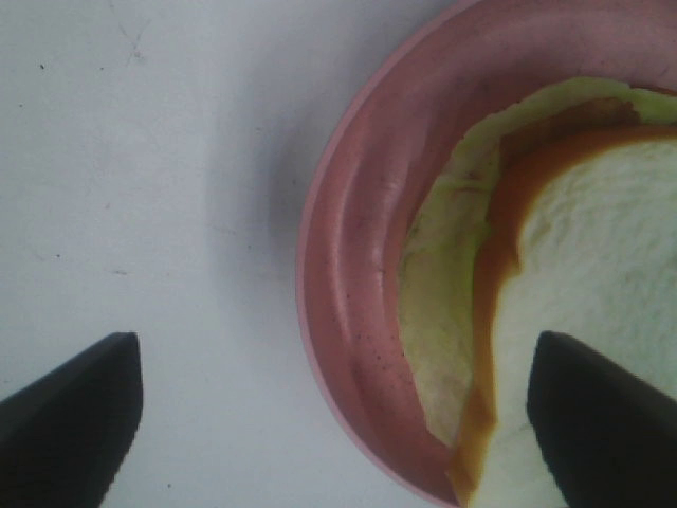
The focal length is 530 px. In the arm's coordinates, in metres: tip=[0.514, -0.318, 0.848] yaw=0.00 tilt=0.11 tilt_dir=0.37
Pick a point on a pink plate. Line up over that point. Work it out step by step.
Pink plate: pixel (349, 266)
Where the gripper would land: (312, 246)
Offset right in the picture ≈ 0.016 m
Offset up in the picture ≈ -0.011 m
Picture right, in the arm's axes = (cos(yaw), sin(yaw)) = (cos(0.00), sin(0.00)) = (1.000, 0.000)
Picture up, in the arm's axes = (-sin(yaw), cos(yaw)) = (0.000, 1.000)
Move = offset right × picture right + offset up × picture up = 0.016 × (1.000, 0.000) + (-0.011) × (0.000, 1.000) = (0.016, -0.011) m
Goal = tip + move = (0.514, -0.318) + (0.016, -0.011) = (0.530, -0.329) m
Length of the move = √(0.016² + (-0.011)²) = 0.019 m
Already lined up (within 0.02 m)? 0.019 < 0.02, so yes
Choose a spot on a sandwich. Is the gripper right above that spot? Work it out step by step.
Sandwich: pixel (592, 243)
Where the gripper would land: (312, 246)
Offset right in the picture ≈ 0.088 m
Offset up in the picture ≈ 0.011 m
Picture right, in the arm's axes = (cos(yaw), sin(yaw)) = (cos(0.00), sin(0.00)) = (1.000, 0.000)
Picture up, in the arm's axes = (-sin(yaw), cos(yaw)) = (0.000, 1.000)
Move = offset right × picture right + offset up × picture up = 0.088 × (1.000, 0.000) + 0.011 × (0.000, 1.000) = (0.088, 0.011) m
Goal = tip + move = (0.514, -0.318) + (0.088, 0.011) = (0.602, -0.307) m
Length of the move = √(0.088² + 0.011²) = 0.089 m
Lined up (within 0.02 m)? 0.089 ≥ 0.02, so no
